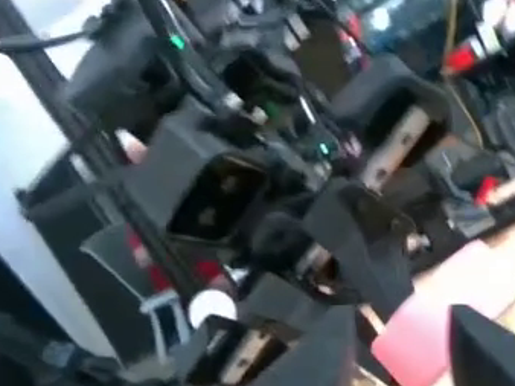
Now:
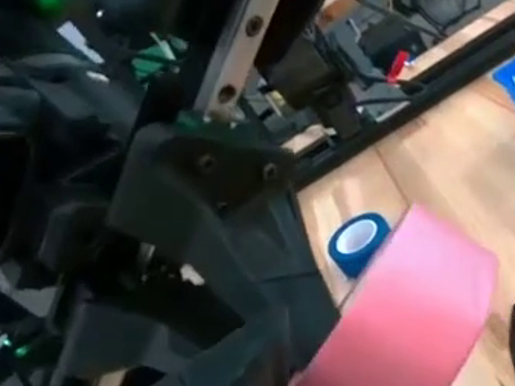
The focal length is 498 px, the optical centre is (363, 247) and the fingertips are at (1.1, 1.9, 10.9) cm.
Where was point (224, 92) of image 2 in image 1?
[379, 172]
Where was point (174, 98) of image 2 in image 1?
[350, 170]
